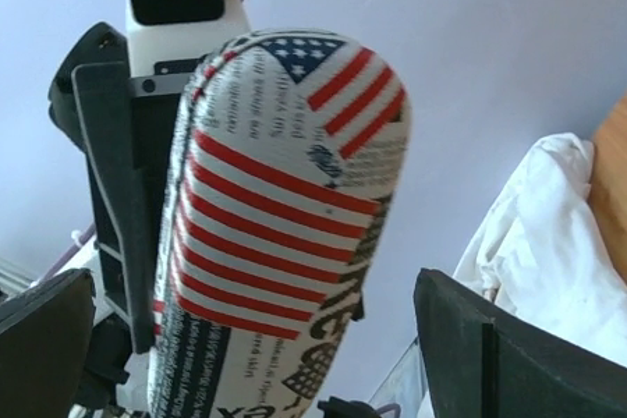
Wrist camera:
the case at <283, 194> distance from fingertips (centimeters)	2.4
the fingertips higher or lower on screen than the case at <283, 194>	lower
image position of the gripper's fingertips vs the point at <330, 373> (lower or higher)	higher
